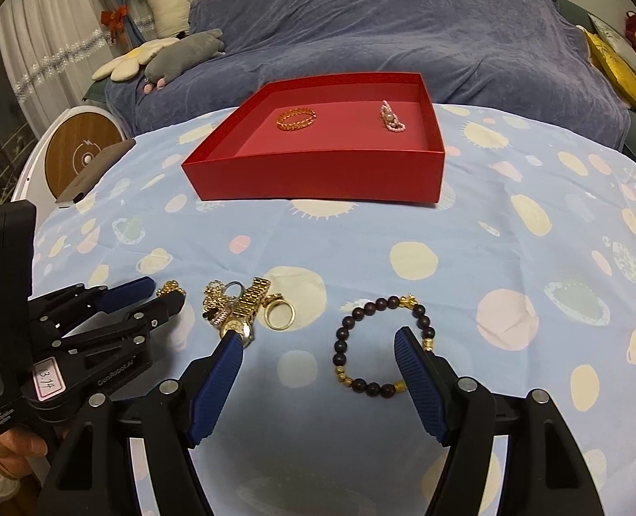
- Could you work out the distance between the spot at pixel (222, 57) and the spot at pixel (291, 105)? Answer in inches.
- 37.6 in
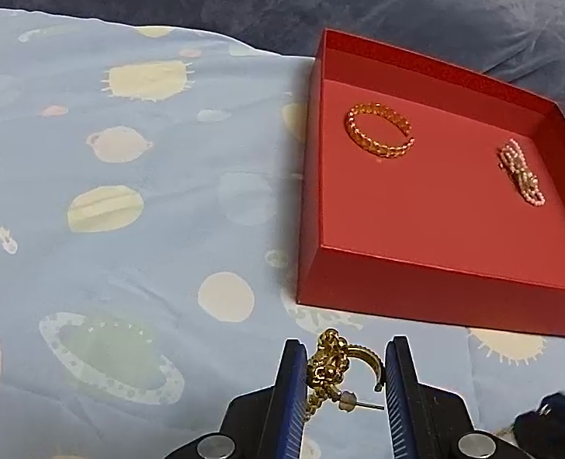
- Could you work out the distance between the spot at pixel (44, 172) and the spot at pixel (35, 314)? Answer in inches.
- 3.9 in
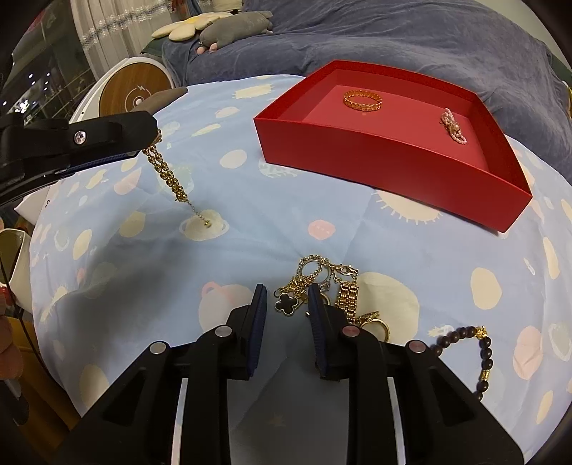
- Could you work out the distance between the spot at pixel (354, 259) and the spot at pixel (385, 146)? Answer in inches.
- 3.2 in
